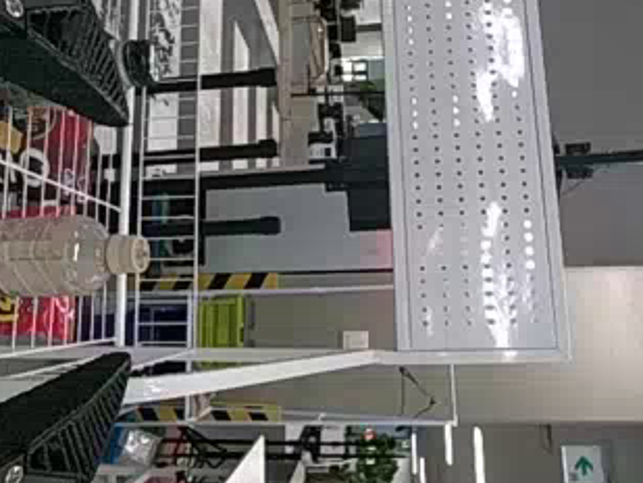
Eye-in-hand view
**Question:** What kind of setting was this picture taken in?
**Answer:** It was taken indoors, in a room with white wire shelving.

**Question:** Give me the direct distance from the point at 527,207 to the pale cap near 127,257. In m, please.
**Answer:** 0.44m.

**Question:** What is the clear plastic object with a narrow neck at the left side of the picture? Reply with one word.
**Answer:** Bottle

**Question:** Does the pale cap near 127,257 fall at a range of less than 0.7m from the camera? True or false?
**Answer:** True.

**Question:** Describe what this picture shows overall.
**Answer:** The view is turned on its side and shows a clear plastic container with a pale lid between two black ridged gripper fingers, next to white wire racking. A white panel full of small holes takes up much of the middle. Behind it are pale walls, black-and-yellow striped tape and a green arrow sign.

